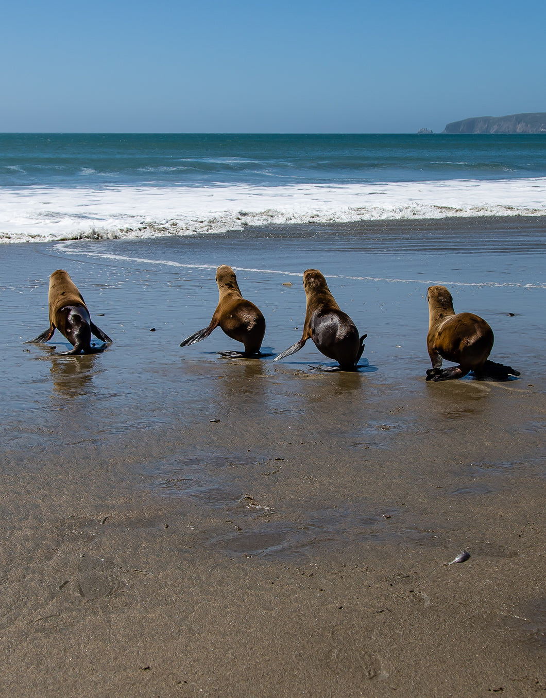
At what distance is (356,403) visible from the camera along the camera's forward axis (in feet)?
17.2

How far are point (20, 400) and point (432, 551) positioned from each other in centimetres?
340

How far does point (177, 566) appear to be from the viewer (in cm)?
288

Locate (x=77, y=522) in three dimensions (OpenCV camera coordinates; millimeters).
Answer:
(-900, 798, 3268)

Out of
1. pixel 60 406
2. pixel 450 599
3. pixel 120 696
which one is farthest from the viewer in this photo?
pixel 60 406

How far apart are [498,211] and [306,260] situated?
12031 millimetres

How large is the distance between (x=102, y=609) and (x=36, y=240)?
618 inches

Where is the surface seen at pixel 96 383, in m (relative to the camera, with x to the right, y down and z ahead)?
(-1.44, 0.28, 5.78)

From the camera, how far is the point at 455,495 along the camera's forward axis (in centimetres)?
355

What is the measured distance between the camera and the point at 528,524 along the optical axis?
323 centimetres

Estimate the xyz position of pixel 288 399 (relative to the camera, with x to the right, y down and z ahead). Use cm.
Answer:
(11, 38, 536)

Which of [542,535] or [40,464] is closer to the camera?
[542,535]

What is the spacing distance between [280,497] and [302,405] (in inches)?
66.9

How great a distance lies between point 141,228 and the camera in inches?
723

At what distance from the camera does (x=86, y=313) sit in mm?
7297

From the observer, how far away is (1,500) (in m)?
3.47

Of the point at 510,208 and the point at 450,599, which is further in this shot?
the point at 510,208

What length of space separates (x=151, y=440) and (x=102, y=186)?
2843cm

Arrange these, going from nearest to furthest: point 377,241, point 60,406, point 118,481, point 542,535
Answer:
point 542,535 → point 118,481 → point 60,406 → point 377,241

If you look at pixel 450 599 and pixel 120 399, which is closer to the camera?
pixel 450 599

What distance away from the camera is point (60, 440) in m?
4.36

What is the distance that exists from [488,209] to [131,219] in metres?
11.4

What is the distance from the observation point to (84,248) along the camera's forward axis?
1555 cm
